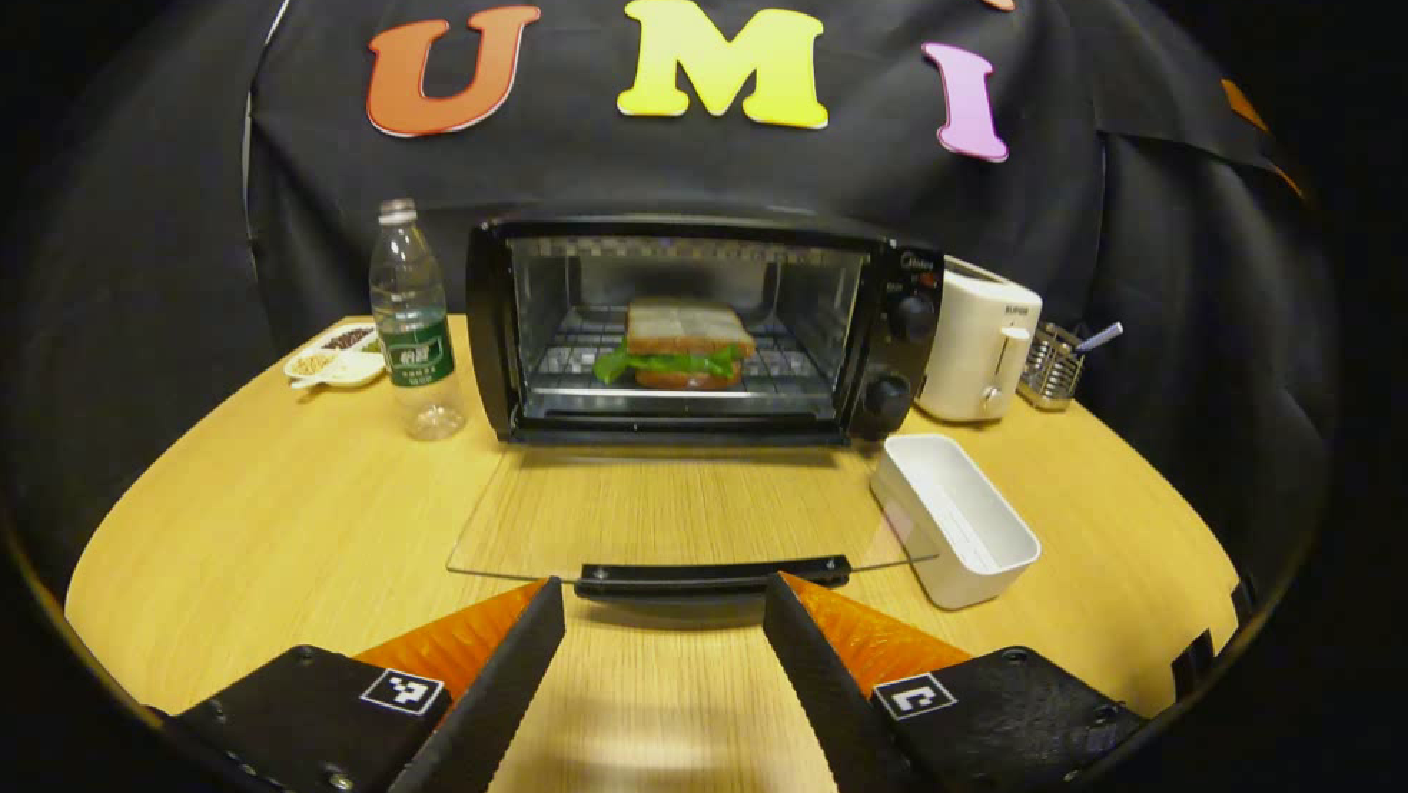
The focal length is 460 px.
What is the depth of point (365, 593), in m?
0.197
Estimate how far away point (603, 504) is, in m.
0.293
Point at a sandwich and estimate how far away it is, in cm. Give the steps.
Position in the image: (684, 348)
Endpoints: (623, 343), (754, 343)
Size in pixels = 754 - 623 = 131 px
Actual size: about 9.9 cm
Depth = focal length * actual size / size in pixels = 460 * 9.9 / 131 = 34.8 cm
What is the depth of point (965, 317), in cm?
33.4
